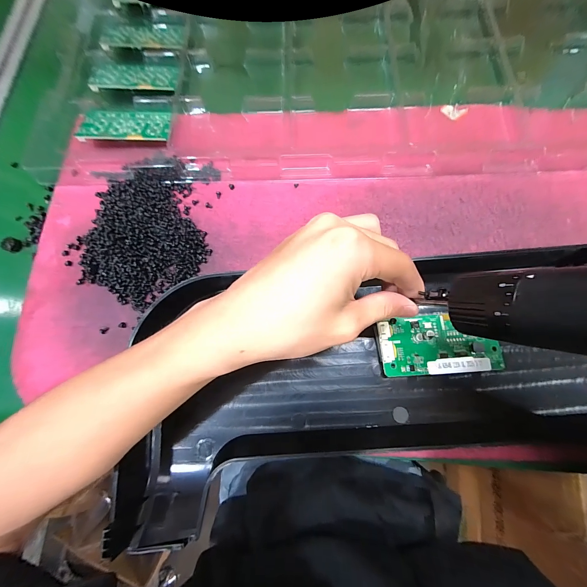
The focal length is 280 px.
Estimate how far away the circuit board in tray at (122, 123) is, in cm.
29.3
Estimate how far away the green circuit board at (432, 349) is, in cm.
23.0
